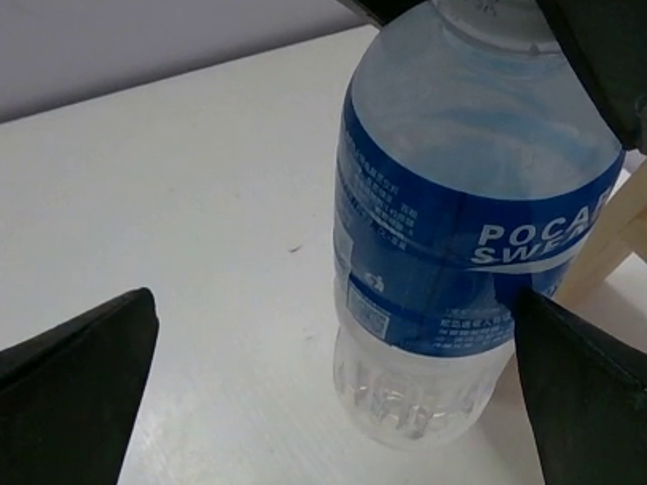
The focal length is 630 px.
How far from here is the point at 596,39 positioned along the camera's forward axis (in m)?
0.084

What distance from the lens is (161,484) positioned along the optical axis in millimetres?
384

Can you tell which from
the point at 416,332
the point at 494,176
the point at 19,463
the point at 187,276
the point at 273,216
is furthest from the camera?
the point at 273,216

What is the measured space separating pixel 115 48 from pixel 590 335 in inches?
20.62

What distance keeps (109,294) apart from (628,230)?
33.9cm

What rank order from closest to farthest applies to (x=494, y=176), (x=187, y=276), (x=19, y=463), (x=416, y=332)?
(x=19, y=463)
(x=494, y=176)
(x=416, y=332)
(x=187, y=276)

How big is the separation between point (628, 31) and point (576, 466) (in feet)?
0.232

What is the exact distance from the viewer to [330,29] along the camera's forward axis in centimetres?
70.6

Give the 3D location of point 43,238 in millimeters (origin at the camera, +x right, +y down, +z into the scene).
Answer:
(-204, -3, 466)

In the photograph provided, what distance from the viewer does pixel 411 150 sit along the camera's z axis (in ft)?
0.394

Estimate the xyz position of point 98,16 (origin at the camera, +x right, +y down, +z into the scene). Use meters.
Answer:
(-0.182, -0.183, 0.510)

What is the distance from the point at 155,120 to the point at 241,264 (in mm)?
165

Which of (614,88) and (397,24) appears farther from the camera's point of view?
(397,24)

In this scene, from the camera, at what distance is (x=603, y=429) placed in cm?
9.2

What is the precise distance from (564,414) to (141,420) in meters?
0.343

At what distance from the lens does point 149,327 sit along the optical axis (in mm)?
150

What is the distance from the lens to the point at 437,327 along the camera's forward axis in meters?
0.149

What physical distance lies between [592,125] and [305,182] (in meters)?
0.441

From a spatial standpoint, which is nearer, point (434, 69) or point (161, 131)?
point (434, 69)

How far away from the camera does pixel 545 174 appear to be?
11.7cm

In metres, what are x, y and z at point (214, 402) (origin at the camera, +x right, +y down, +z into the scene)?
(-0.072, 0.106, 0.420)

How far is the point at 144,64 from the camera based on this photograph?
57.6 cm

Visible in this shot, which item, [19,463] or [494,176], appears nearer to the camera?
[19,463]
